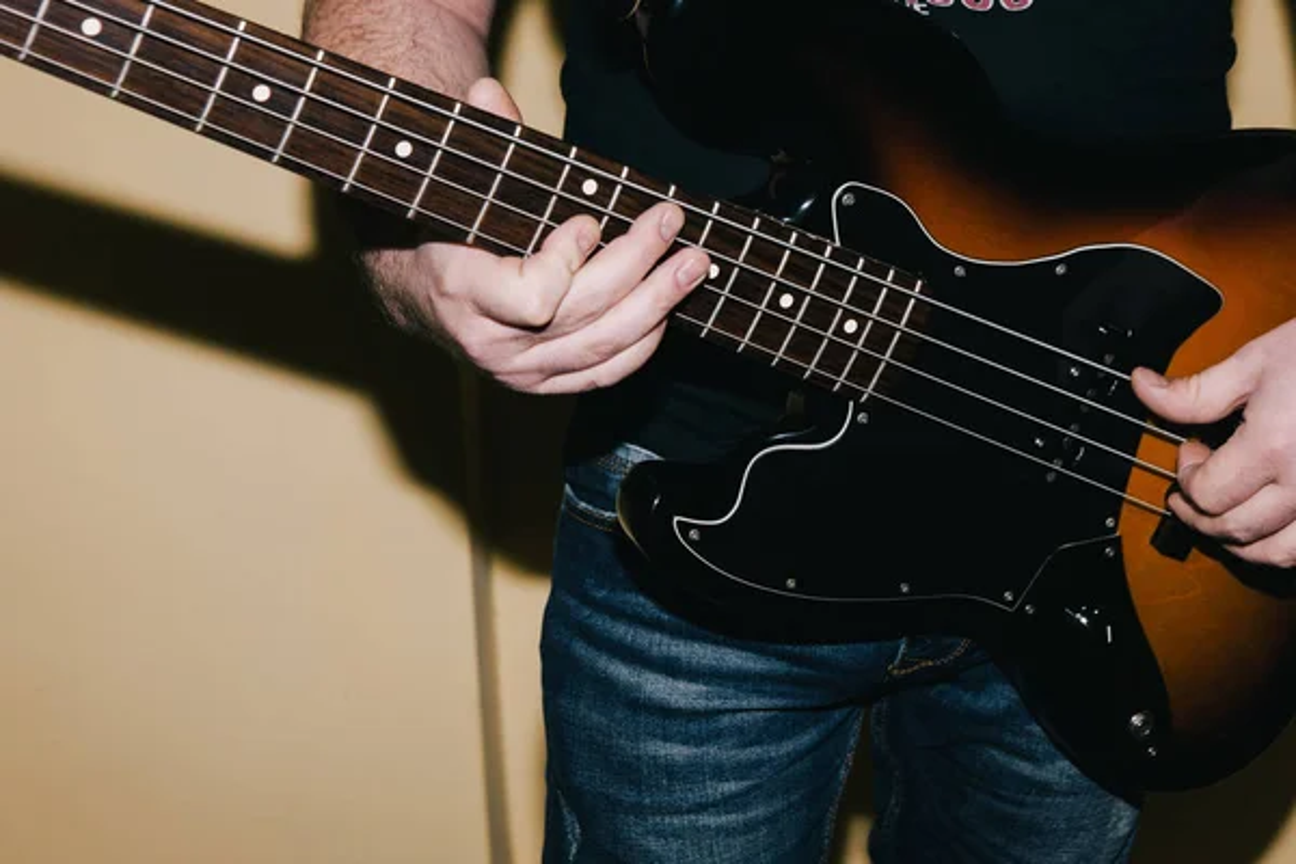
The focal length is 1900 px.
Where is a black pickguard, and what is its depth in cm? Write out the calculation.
Location: (947, 437)
Edges: (722, 592), (1189, 273)
Apparent span = sqrt((1189 - 722)^2 + (592 - 273)^2) = 566 px
Physical span ≈ 27.5 cm
Depth = focal length * physical span / apparent span = 1900 * 27.5 / 566 = 92.3 cm
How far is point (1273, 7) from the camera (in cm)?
127.7
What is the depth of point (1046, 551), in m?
0.949
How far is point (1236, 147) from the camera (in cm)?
91.2
